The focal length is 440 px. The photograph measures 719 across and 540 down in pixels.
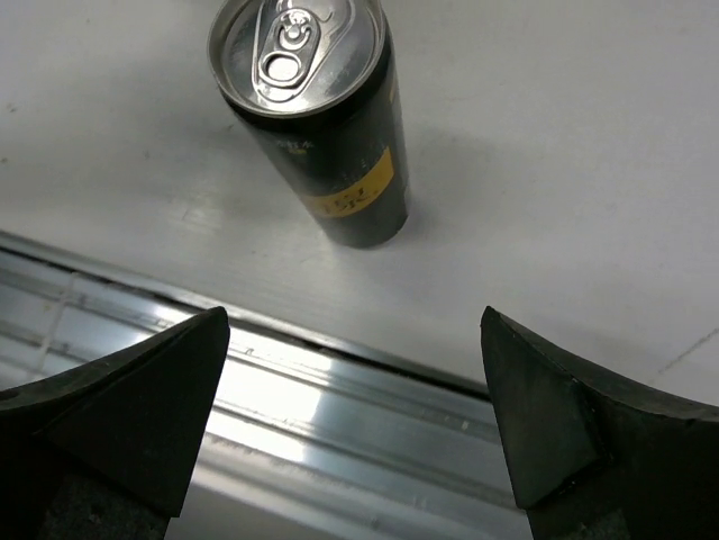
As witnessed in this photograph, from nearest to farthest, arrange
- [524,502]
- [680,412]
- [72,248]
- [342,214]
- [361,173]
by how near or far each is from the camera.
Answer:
[680,412] < [524,502] < [361,173] < [342,214] < [72,248]

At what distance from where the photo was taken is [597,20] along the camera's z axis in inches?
10.95

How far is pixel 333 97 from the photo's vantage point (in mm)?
125

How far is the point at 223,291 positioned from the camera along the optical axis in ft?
0.875

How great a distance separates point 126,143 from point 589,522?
1.065 ft

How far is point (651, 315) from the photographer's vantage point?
0.783 feet

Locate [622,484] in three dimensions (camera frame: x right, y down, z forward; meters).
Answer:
(0.038, 0.032, 0.065)

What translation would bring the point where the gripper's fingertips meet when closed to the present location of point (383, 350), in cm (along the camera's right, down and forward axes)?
(1.4, 2.8, 10.0)

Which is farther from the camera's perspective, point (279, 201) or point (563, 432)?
point (279, 201)

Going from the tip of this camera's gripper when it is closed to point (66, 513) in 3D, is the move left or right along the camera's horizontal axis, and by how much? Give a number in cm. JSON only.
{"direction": "left", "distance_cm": 4.6}

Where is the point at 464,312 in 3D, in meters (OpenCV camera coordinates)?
(0.054, 0.025, 0.250)

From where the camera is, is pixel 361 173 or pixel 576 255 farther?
pixel 576 255

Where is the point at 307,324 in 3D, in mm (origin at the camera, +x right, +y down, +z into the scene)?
(-36, 33, 257)

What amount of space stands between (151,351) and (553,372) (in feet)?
0.296

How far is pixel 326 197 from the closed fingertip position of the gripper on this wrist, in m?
0.060

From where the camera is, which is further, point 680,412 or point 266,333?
point 266,333

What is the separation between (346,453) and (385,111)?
0.179 metres

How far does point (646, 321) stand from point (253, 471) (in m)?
0.230

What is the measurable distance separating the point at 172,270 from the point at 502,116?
0.225m

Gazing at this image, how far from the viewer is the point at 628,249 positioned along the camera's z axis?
0.811ft

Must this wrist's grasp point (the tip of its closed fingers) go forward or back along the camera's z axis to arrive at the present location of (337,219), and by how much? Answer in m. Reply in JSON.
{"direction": "forward", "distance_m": 0.064}

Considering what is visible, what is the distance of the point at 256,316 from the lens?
26.1 centimetres

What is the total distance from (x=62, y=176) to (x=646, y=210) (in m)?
0.370

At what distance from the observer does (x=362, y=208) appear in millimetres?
200

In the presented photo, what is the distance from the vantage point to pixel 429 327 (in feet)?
0.820

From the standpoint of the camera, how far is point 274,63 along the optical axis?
129 mm

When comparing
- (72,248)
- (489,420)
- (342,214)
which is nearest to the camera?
(342,214)
